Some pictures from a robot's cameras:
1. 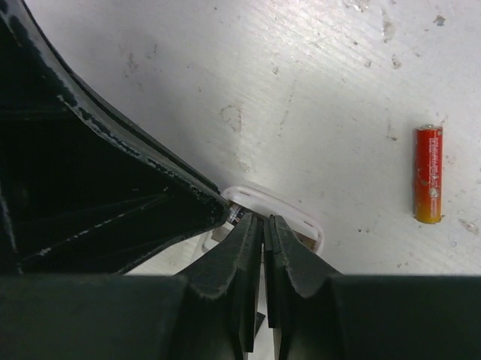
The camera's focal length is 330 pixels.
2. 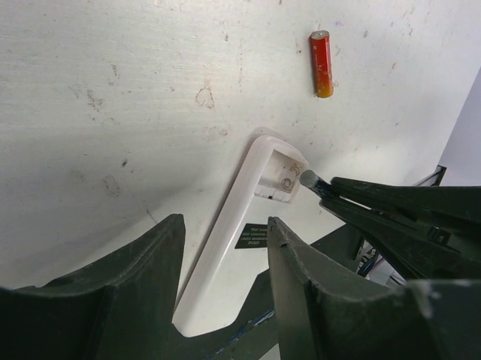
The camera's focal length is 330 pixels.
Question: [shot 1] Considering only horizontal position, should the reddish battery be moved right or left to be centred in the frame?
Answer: left

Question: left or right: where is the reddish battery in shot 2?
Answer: right

